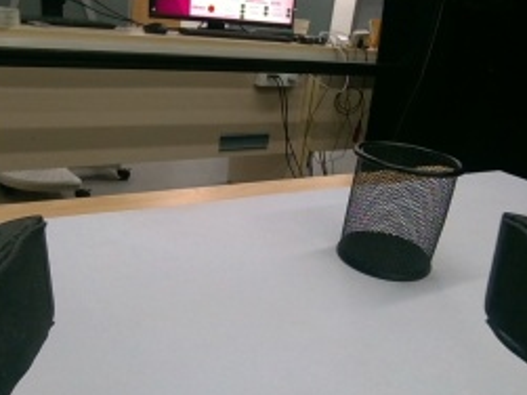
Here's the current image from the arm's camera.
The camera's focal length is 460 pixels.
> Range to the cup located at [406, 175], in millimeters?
It's 347 mm away.
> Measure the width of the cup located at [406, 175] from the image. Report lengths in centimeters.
Somewhere near 7.6 cm.
